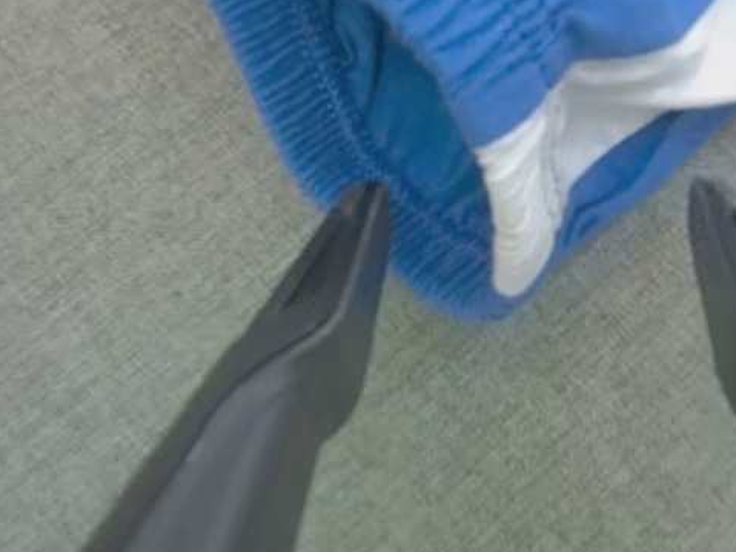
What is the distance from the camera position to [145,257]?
5.91 inches

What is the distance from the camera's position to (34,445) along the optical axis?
0.152 m

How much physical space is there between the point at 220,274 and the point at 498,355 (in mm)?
53

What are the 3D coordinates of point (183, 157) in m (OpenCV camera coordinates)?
(-0.035, -0.023, 0.150)

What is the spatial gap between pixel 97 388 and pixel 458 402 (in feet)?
0.213

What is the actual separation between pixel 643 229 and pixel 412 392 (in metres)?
0.052

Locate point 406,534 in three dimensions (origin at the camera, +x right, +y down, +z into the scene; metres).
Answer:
(0.007, 0.045, 0.142)

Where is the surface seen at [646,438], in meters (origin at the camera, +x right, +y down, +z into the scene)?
(0.049, 0.029, 0.135)

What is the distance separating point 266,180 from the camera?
0.146 metres

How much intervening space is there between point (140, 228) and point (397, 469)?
6.5 cm

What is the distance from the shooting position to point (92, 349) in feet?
0.495

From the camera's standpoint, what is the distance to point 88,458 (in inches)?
5.92

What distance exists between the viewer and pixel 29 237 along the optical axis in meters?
0.154

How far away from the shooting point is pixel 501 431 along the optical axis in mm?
139

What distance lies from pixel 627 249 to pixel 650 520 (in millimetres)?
48

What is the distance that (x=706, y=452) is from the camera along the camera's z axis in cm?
13.4

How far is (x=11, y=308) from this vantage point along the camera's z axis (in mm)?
154

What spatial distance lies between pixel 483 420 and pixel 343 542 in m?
0.032
